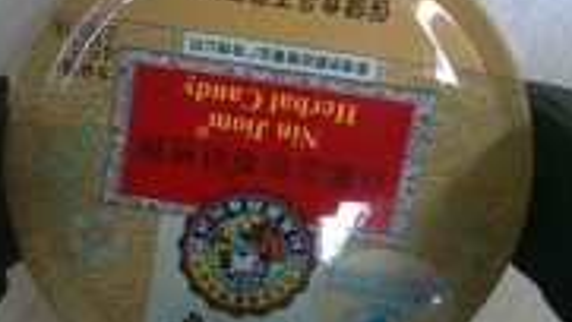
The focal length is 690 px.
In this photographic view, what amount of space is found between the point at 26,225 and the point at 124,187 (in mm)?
15

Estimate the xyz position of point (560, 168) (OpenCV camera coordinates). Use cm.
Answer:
(3.3, 0.1, 8.9)

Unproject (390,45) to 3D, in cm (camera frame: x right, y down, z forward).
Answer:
(1.2, -1.4, 8.3)

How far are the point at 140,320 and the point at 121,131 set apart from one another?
0.03 meters

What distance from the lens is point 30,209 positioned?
0.284 feet

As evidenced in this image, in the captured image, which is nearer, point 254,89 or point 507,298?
point 254,89

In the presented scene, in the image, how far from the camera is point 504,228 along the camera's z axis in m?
0.09

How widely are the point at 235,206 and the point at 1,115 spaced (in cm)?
3.2

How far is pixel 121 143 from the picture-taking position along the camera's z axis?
0.08m

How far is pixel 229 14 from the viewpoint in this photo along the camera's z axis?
0.263ft

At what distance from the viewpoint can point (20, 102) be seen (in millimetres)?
83

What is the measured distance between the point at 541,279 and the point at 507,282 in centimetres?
3.1

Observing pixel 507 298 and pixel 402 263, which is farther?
pixel 507 298

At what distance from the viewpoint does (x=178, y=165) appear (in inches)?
3.33

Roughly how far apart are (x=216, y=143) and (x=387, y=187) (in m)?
0.02

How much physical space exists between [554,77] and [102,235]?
0.254 ft

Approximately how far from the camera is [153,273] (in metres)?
0.09

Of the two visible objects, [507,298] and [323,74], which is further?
[507,298]

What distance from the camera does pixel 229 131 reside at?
0.08 m

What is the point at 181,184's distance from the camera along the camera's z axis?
8.5 cm

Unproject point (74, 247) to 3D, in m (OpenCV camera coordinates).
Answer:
(-0.028, 0.011, 0.087)
